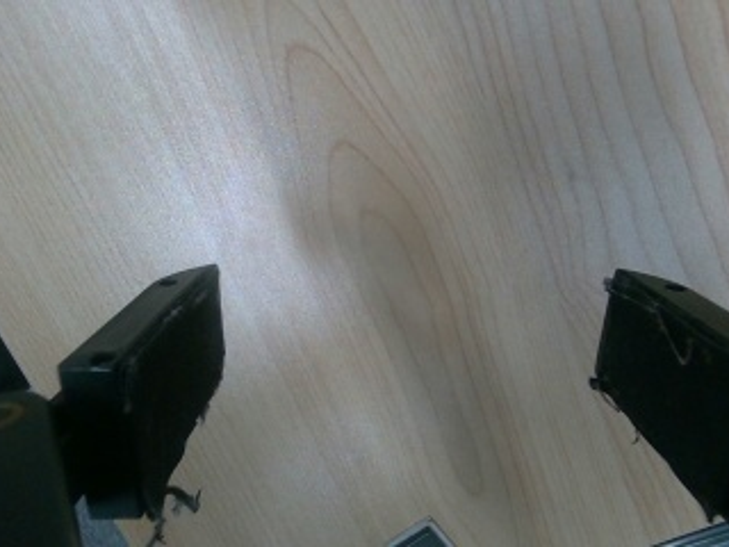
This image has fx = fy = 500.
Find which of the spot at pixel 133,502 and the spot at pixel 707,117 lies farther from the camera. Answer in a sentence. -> Of the spot at pixel 133,502 and the spot at pixel 707,117, the one farther from the camera is the spot at pixel 707,117.
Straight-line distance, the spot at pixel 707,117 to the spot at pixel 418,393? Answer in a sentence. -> The spot at pixel 707,117 and the spot at pixel 418,393 are 0.120 m apart.
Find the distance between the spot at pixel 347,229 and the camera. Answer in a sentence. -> From the viewpoint of this photo, the spot at pixel 347,229 is 0.152 m away.
